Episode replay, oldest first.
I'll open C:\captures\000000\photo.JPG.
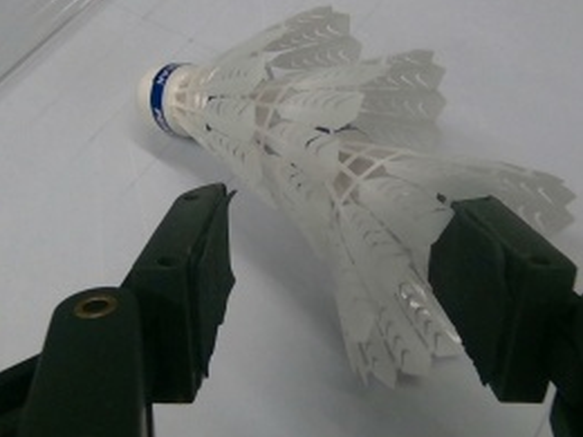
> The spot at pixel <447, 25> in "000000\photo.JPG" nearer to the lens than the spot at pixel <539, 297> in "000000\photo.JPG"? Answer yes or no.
No
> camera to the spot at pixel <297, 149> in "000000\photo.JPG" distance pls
Approximately 112 millimetres.
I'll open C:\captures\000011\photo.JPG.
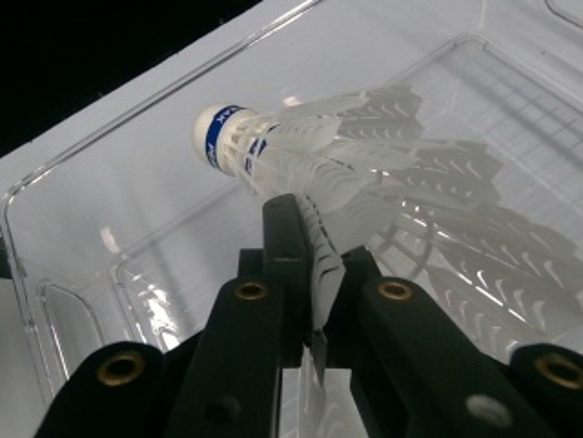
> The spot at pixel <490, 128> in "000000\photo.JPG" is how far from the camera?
I'd estimate 170 millimetres.
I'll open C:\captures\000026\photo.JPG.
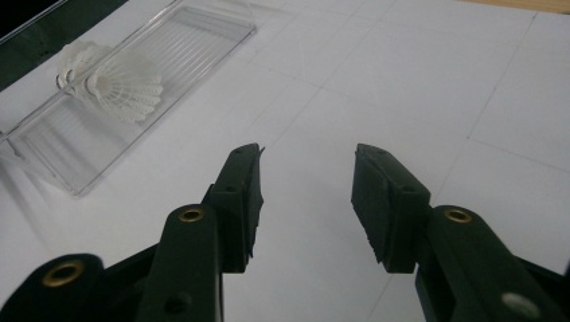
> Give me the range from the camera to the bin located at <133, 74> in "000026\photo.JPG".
It's about 279 millimetres away.
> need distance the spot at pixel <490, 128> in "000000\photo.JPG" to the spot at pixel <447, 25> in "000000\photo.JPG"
53 millimetres
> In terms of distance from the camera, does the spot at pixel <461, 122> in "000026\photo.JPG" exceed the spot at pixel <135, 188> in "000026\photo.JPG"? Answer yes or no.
No
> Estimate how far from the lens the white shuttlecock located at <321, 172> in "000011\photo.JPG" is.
Roughly 112 millimetres from the viewpoint.
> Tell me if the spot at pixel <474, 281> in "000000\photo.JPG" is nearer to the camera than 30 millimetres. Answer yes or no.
No
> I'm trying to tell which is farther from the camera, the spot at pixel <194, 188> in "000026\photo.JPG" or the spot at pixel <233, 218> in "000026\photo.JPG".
The spot at pixel <194, 188> in "000026\photo.JPG" is further away.
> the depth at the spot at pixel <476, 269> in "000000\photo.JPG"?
It's about 83 millimetres away.
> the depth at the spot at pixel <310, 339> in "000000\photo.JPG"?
146 millimetres or so.
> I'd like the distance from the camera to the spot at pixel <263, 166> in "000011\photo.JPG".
Estimated at 126 millimetres.
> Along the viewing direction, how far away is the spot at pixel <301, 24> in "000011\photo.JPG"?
The spot at pixel <301, 24> in "000011\photo.JPG" sits about 273 millimetres away.
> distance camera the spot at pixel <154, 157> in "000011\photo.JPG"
It's roughly 244 millimetres from the lens.
